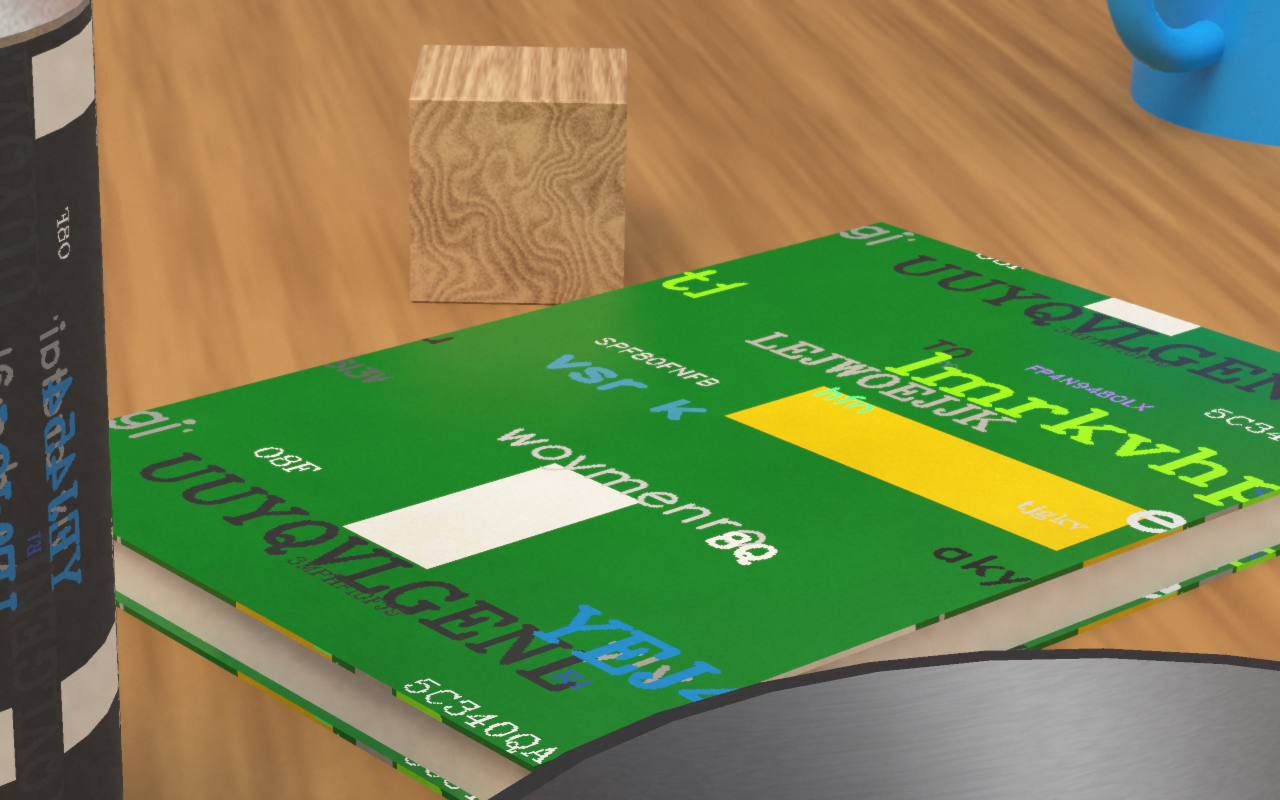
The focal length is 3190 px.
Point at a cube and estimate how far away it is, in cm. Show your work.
Location: (517, 174)
Endpoints: (409, 173), (625, 177)
Size in the image = √((625 − 409)² + (177 − 173)²) = 216 px
True size ≈ 4.1 cm
Depth = focal length × true size ÷ size in the image = 3190 × 4.1 ÷ 216 = 60.6 cm
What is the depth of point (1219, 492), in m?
0.49
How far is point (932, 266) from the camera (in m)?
0.60
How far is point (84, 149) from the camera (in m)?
0.33
